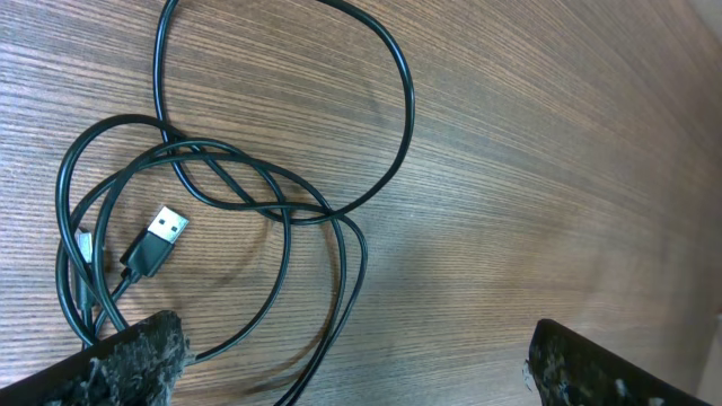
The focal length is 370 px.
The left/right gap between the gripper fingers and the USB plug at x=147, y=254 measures 91 mm left.
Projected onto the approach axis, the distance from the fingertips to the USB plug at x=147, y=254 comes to 60 mm.
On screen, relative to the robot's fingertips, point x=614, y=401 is lower.
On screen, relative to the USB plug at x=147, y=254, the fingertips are lower.
